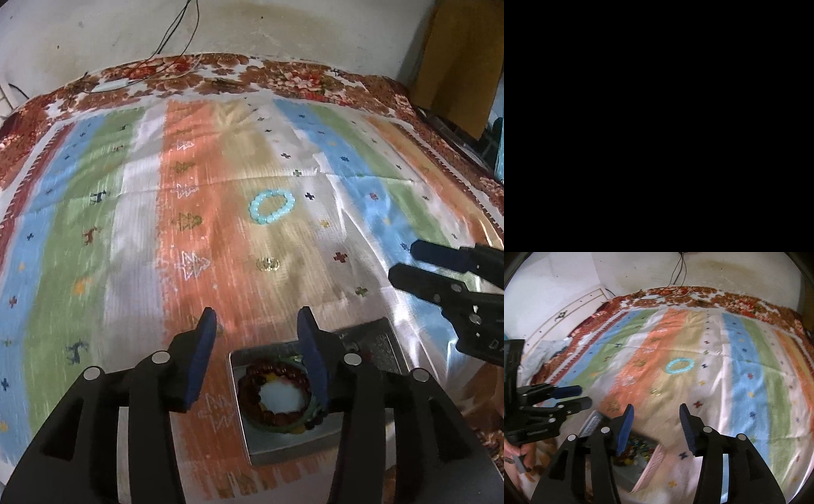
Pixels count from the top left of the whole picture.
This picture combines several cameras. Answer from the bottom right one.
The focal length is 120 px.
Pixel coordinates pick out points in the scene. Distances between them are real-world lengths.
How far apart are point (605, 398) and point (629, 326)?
16.30 inches

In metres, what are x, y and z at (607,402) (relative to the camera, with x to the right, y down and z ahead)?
(-0.132, 0.059, 0.285)

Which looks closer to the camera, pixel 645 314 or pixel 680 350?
pixel 680 350

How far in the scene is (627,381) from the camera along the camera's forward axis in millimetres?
323

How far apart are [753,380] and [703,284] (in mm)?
919

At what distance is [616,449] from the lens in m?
0.063

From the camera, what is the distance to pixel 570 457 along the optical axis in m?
0.044

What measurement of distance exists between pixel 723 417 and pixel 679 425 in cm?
9.5

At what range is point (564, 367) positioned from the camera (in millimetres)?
441

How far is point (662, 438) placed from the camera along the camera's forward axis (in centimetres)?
21.0

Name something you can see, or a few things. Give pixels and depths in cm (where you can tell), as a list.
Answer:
- multicoloured bead bracelet [637,447]
- white panel [562,316]
- turquoise bracelet [680,366]
- tray [653,461]: 13.1 cm

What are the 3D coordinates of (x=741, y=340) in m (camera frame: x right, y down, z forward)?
(0.315, -0.147, 0.357)

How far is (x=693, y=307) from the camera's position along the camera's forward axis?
605 millimetres

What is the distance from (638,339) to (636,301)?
63.6 centimetres

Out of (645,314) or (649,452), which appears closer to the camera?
(649,452)

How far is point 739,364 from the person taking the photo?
292mm

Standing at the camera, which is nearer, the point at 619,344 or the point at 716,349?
the point at 716,349

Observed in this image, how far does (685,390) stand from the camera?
0.276 metres
